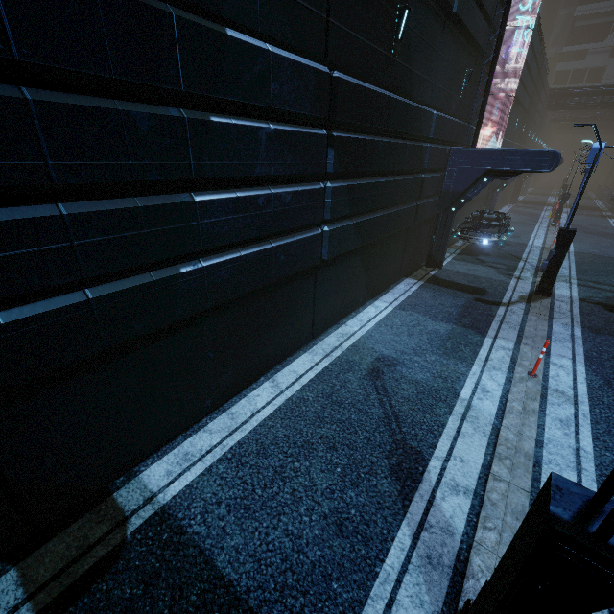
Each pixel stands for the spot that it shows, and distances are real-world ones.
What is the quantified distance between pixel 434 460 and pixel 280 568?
9.58ft

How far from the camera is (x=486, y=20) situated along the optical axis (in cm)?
1145

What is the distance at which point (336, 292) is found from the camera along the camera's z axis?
8539 mm

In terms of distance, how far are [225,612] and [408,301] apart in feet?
30.7

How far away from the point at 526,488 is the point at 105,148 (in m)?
7.23

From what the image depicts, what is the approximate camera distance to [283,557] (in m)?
3.87

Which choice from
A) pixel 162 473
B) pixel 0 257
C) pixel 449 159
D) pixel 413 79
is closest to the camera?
pixel 0 257

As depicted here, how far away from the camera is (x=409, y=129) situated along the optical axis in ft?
28.5

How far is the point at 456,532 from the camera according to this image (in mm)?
4215

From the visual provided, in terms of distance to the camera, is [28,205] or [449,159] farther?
[449,159]

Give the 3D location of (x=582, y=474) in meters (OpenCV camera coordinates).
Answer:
(4.53, 2.75, 5.04)

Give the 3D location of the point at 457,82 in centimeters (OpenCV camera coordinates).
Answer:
(551, -821, 1126)

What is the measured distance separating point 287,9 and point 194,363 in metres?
5.70

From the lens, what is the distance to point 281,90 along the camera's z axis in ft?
15.5

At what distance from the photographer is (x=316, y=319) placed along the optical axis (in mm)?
8102

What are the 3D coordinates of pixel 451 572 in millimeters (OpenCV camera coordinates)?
(1795, 3298, 3816)

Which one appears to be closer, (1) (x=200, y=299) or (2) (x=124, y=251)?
(2) (x=124, y=251)

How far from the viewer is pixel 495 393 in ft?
22.1

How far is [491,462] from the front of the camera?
519cm

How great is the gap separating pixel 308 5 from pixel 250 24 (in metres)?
1.40

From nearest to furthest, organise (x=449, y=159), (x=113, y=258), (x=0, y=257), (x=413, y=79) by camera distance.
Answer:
(x=0, y=257)
(x=113, y=258)
(x=413, y=79)
(x=449, y=159)

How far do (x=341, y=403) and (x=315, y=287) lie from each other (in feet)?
9.35

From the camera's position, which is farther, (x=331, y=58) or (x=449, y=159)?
(x=449, y=159)
